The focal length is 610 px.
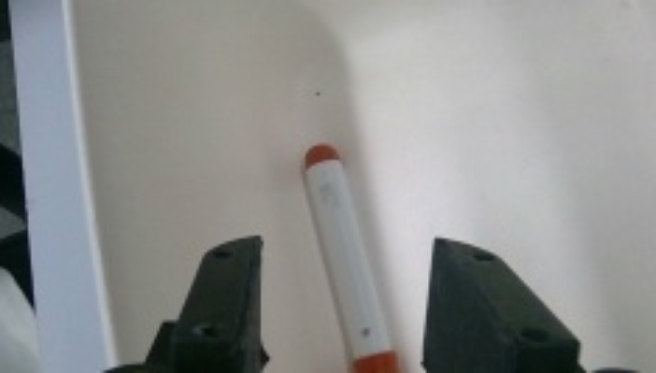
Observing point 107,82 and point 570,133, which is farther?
point 570,133

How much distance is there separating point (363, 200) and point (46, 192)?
0.17 m

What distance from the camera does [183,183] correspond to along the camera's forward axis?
0.525 ft

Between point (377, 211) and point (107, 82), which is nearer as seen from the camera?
point (107, 82)

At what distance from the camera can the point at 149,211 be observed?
0.457 feet

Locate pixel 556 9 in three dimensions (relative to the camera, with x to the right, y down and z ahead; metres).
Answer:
(0.089, -0.069, 0.254)

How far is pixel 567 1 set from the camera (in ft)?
0.83

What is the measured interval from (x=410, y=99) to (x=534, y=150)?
0.178 feet

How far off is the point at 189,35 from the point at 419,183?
0.11 m

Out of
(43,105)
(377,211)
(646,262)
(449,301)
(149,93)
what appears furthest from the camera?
(43,105)

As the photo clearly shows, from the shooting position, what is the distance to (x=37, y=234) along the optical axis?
0.30 m

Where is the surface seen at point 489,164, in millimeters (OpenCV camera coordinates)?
(63, -8, 247)

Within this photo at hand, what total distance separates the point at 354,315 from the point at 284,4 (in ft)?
0.40

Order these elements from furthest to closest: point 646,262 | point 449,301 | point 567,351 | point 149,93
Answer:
1. point 646,262
2. point 149,93
3. point 449,301
4. point 567,351

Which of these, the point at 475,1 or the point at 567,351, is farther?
the point at 475,1

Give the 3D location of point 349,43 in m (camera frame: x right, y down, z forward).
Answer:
(0.008, -0.061, 0.272)

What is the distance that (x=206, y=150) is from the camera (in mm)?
181

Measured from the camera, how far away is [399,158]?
25.8 cm

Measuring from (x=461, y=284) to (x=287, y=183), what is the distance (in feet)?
0.52

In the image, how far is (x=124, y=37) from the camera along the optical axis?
0.15m

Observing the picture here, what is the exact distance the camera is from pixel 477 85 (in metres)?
0.26

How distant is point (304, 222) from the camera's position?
240mm

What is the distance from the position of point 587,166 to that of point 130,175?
174 mm
